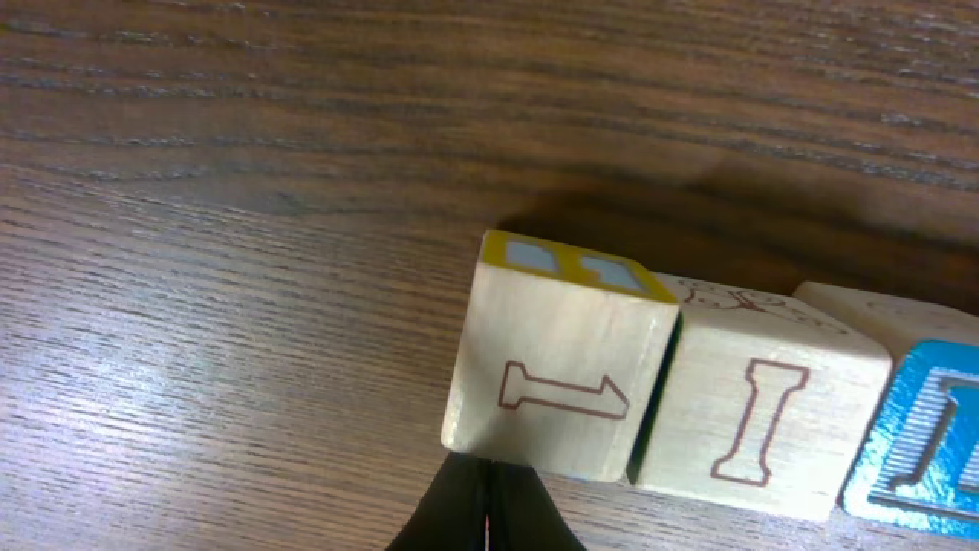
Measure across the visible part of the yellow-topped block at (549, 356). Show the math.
Physical size ≈ 2.9 cm
Edge pixels: (461, 337), (655, 380)
Apparent size = √((655 - 461)² + (380 - 337)²) = 199 px
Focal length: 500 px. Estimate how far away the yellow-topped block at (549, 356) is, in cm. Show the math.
Depth = focal length · physical size / apparent size = 500 · 2.9 / 199 = 7.3 cm
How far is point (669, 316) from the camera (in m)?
0.07
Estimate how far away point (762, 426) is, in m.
0.07
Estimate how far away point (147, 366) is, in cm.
11.3
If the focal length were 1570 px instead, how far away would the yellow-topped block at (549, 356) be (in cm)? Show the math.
Depth = focal length · physical size / apparent size = 1570 · 2.9 / 199 = 22.9 cm
